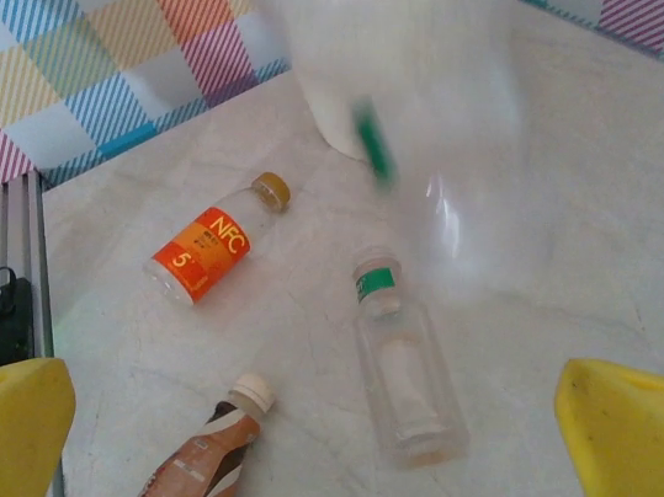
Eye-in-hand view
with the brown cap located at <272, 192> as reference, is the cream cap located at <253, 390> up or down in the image down
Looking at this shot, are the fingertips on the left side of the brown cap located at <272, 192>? no
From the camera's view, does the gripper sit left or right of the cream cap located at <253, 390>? right
